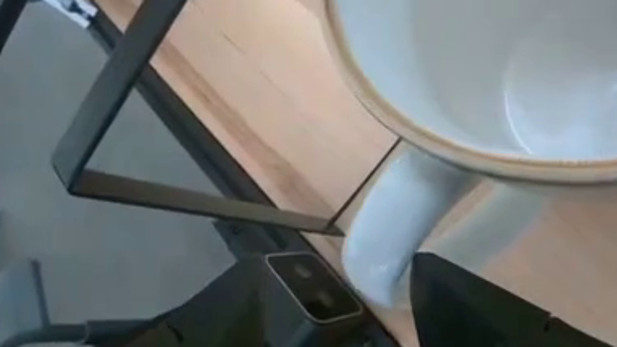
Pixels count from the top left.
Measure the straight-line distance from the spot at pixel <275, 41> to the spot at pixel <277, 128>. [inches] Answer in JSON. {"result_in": 2.2}
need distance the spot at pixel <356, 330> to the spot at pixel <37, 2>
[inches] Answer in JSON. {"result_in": 16.9}
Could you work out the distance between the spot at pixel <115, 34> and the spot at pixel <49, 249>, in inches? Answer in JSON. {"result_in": 51.4}
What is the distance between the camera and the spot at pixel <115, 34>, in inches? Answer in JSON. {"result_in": 16.4}
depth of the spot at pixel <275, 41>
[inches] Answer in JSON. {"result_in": 12.9}
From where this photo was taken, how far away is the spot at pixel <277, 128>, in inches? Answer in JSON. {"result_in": 12.5}
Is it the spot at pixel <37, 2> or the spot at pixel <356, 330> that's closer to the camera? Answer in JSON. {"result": "spot at pixel <356, 330>"}
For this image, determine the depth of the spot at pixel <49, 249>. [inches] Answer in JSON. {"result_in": 59.8}
